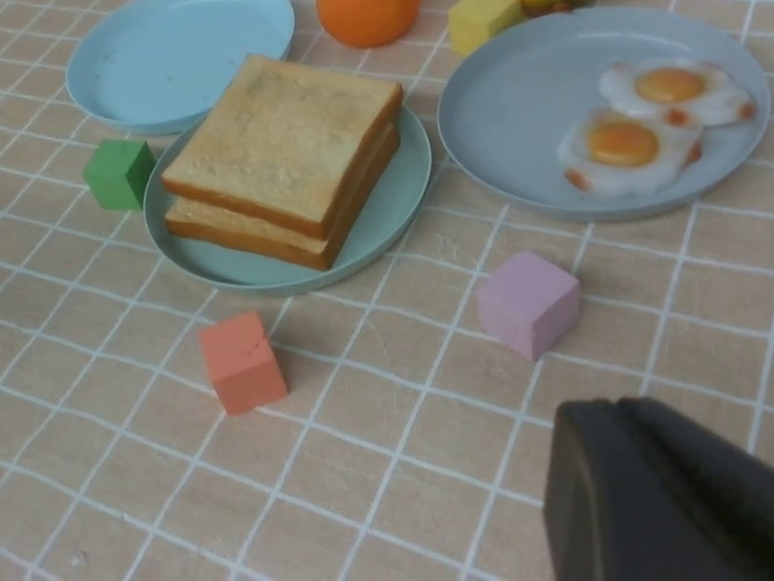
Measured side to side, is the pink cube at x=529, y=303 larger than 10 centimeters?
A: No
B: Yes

A

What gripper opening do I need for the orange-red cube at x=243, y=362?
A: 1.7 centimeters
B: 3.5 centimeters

B

